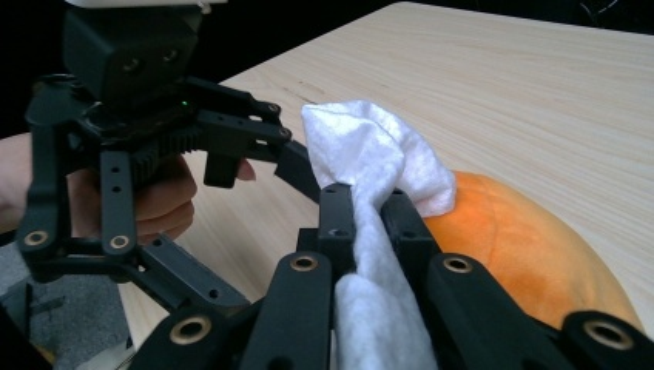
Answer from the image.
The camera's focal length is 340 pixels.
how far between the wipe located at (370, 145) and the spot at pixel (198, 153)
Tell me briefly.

Looks like 31.8 cm.

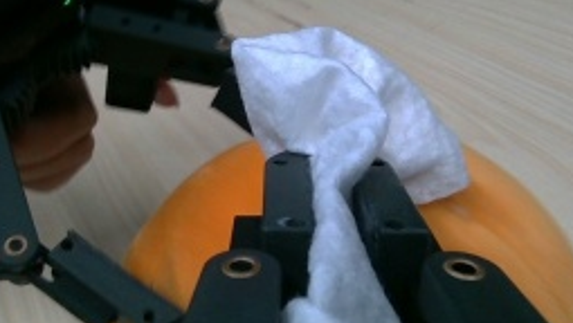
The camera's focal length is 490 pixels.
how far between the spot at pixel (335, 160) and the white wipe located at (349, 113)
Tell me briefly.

Looks like 1.4 cm.

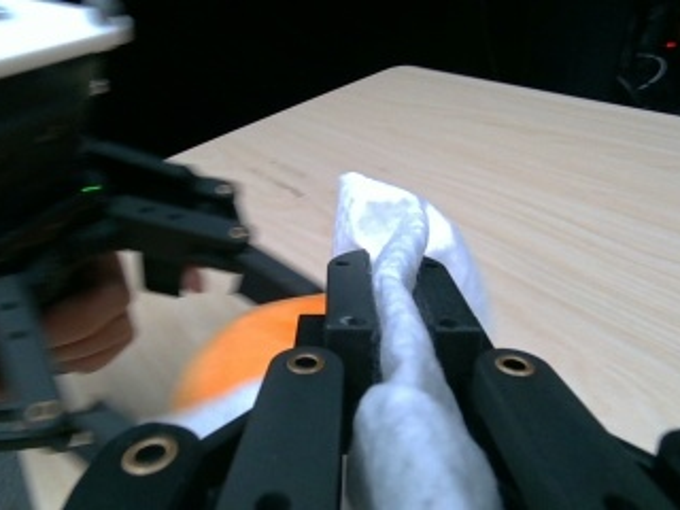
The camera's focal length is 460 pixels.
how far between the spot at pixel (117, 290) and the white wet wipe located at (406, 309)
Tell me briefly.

Looks like 14.1 cm.

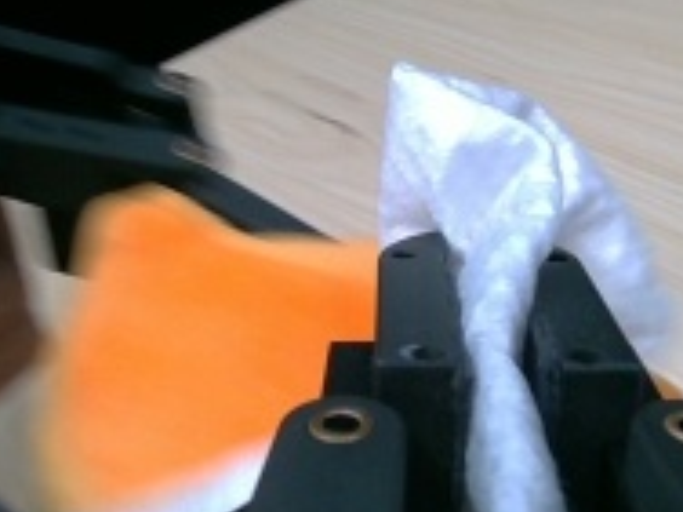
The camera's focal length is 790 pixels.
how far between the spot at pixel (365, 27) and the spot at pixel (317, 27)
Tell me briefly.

Looks like 3.8 cm.

